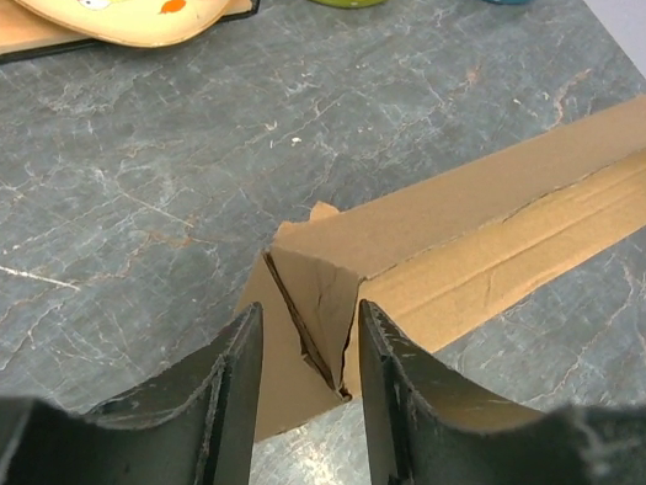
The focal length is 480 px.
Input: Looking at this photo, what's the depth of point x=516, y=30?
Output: 58 cm
